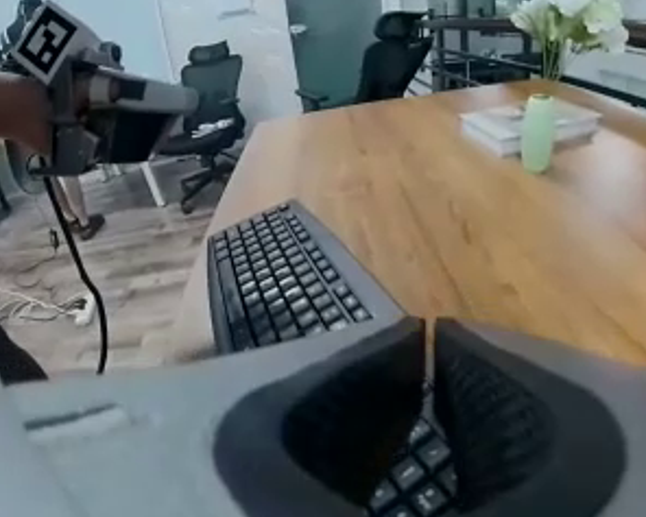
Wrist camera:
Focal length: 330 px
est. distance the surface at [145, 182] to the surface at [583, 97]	127 inches
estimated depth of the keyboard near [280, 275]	15 inches
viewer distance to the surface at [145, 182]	114 inches
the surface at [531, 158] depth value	17 inches
